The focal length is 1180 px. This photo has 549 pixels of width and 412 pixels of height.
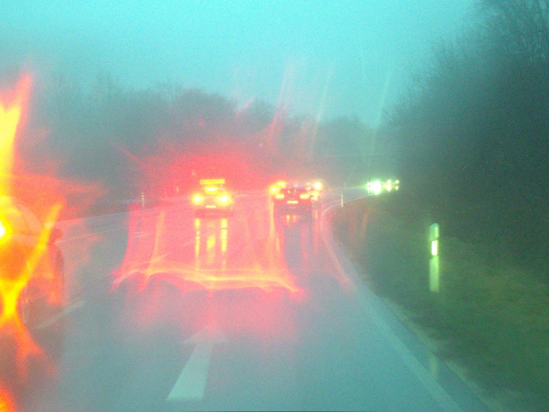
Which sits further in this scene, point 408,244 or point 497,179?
point 497,179

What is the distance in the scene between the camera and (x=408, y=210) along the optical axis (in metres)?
16.3

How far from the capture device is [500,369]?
9.84 metres

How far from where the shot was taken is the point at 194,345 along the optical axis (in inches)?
462

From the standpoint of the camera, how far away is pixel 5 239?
11.6 metres

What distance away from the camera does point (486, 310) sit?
14.3 m

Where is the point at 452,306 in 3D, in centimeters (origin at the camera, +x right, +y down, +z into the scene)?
(218, 122, 1438)

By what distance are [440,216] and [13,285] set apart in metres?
6.76

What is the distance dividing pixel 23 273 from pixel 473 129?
3180 centimetres

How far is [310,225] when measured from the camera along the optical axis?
175 ft

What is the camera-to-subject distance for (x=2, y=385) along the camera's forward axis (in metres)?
11.3

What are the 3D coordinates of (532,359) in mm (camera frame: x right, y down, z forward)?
(2196, 1303, 10037)

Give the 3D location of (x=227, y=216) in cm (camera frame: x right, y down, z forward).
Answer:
(-232, 50, 5827)

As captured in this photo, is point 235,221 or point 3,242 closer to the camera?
point 3,242

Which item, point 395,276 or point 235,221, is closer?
point 395,276

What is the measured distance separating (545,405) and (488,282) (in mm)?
8425

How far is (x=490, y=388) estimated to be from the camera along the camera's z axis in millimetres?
9373

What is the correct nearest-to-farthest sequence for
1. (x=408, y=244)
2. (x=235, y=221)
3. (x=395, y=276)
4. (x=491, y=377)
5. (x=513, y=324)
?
(x=491, y=377) < (x=513, y=324) < (x=408, y=244) < (x=395, y=276) < (x=235, y=221)

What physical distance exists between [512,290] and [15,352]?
8.08 metres

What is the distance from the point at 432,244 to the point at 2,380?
22.6 feet

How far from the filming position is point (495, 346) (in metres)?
11.4

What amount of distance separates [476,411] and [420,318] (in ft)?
19.1

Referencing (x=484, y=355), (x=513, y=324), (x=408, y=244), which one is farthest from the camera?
(x=408, y=244)
